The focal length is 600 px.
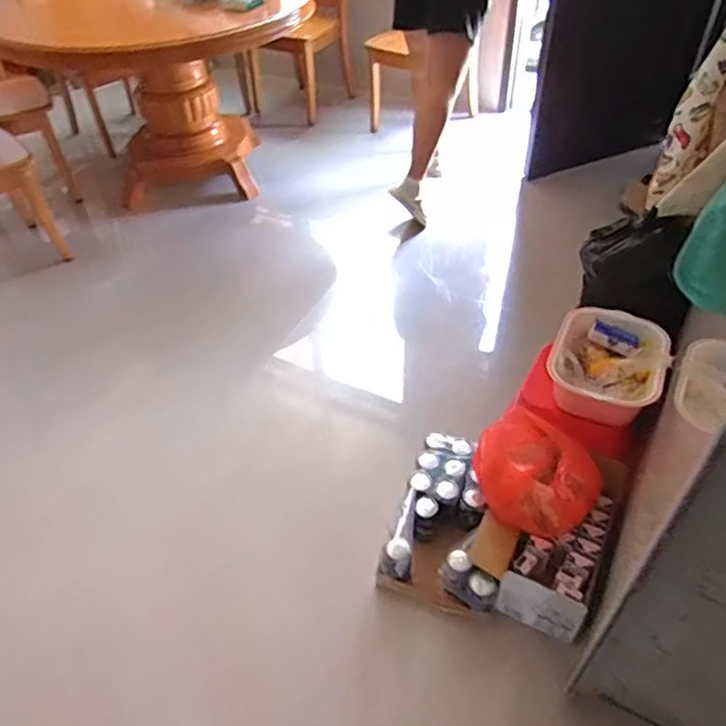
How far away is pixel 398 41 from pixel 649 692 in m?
2.36

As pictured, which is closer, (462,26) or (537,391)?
(537,391)

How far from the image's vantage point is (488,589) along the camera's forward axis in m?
1.25

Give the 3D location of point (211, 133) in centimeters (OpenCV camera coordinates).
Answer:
(-65.0, -98.6, 259.5)

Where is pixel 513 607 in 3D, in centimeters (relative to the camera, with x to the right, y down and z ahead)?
(31.7, 51.5, 127.4)

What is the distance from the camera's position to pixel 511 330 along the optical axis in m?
2.80

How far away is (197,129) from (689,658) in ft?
8.17

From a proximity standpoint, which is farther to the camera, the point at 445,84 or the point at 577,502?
the point at 445,84

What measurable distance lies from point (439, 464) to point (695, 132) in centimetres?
98.0

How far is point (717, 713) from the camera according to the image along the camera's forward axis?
1.03m

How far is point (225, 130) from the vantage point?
2595 millimetres

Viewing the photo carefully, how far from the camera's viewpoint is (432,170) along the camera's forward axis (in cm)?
241.4

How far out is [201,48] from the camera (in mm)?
2350

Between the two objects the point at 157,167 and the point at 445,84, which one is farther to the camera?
the point at 157,167

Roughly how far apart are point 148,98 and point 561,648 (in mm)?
2448

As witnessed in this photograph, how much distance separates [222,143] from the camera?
250.9 centimetres

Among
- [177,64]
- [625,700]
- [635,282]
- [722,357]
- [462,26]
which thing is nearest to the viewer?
[625,700]

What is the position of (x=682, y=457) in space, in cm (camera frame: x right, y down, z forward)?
(64.8, 19.1, 122.6)

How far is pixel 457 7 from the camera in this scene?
1.95m

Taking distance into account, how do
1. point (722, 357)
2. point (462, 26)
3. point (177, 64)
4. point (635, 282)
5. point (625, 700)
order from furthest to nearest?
point (177, 64) → point (462, 26) → point (635, 282) → point (722, 357) → point (625, 700)

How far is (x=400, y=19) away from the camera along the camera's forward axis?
2.19 metres

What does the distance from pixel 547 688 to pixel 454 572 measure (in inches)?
12.29

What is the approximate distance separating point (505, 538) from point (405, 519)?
221 mm
